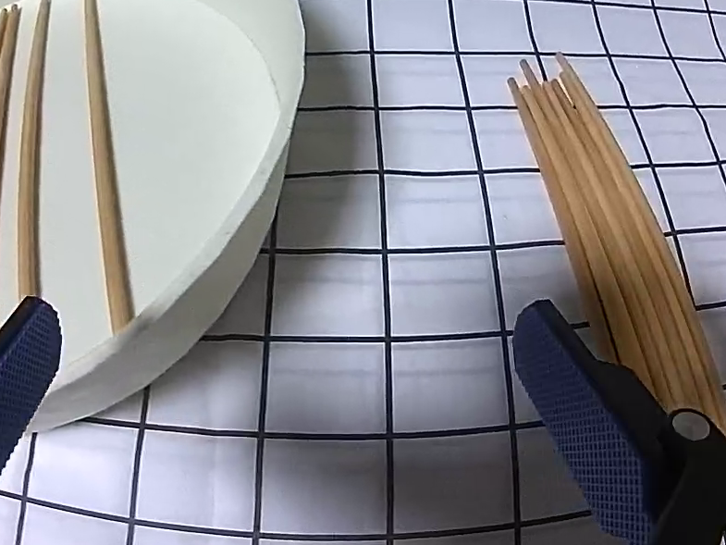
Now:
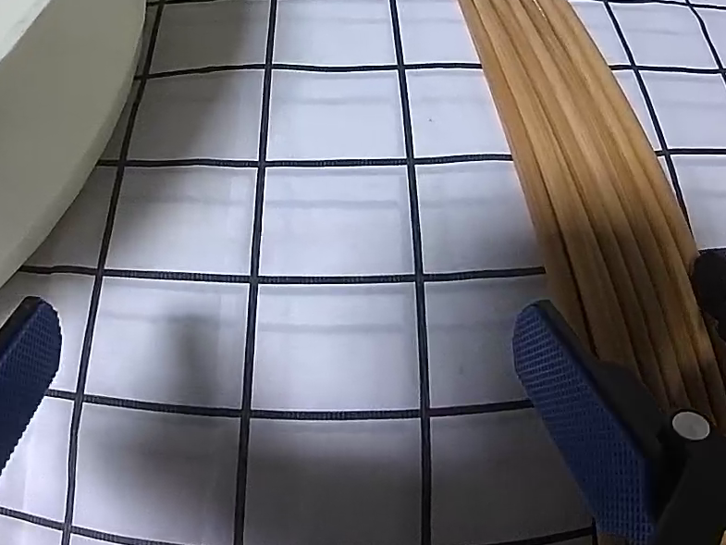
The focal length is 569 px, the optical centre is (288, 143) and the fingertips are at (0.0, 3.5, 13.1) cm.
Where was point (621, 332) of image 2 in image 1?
[642, 366]
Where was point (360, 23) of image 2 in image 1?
[445, 134]
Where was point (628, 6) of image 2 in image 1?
[647, 111]
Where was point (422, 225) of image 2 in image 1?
[503, 296]
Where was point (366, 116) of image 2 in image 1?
[457, 212]
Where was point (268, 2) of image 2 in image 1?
[371, 113]
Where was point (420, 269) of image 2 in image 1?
[503, 327]
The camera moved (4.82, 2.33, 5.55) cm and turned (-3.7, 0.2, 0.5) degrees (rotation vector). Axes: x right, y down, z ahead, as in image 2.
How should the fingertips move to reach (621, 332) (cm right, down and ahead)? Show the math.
Same point in image 1: (642, 366)
Lens distortion: too large to triangulate
Depth ≈ 13.4 cm
Right of the camera ≈ 9.4 cm
Down from the camera ≈ 5.3 cm
Offset = (right, down, depth) − fingertips = (9.4, 5.3, 13.4) − (0.0, 3.5, 13.1) = (9.4, 1.8, 0.3) cm
If I closed now, would that point be between the fingertips? no
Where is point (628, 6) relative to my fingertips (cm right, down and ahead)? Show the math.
Same point in image 1: (647, 111)
Lens distortion: too large to triangulate
Depth ≈ 20.9 cm
Right of the camera ≈ 14.7 cm
Down from the camera ≈ -6.0 cm
Offset = (right, down, depth) − fingertips = (14.7, -6.0, 20.9) − (0.0, 3.5, 13.1) = (14.7, -9.5, 7.8) cm
If I closed now, would that point be between the fingertips? no
